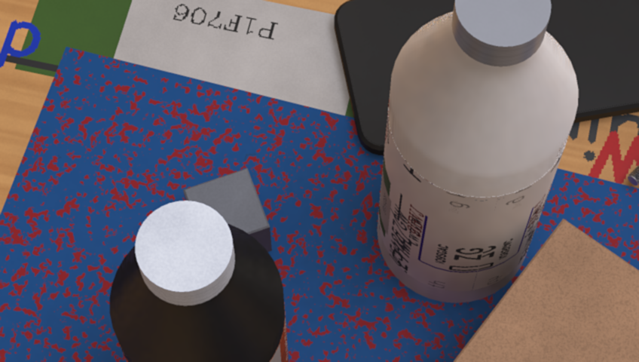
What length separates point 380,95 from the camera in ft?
2.141

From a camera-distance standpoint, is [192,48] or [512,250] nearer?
[512,250]

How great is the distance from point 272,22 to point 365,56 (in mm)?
49

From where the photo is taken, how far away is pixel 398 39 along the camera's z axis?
2.178ft

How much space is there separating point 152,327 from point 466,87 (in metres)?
0.128

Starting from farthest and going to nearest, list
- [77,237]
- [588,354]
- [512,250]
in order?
1. [77,237]
2. [512,250]
3. [588,354]

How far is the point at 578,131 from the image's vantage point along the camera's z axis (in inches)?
25.78

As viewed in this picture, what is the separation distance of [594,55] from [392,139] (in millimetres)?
168

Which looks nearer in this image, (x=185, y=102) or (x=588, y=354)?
(x=588, y=354)

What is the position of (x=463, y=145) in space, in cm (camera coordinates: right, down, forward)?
(4.8, -1.2, 49.4)

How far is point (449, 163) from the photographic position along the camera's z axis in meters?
0.501

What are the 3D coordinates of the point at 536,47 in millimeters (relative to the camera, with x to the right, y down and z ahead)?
(69, -42, 466)

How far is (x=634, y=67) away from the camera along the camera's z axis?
658 mm

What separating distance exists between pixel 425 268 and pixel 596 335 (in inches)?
3.12

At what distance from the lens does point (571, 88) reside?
507 millimetres

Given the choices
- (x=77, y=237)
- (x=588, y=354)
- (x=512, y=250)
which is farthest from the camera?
(x=77, y=237)

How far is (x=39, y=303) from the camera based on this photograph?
2.042ft

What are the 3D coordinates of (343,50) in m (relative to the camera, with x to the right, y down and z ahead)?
(0.011, -0.058, 0.662)

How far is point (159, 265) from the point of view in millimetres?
451

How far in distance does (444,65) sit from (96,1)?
0.817 feet

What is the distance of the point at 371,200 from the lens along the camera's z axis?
64.1 cm

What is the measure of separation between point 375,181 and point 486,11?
19.4 cm
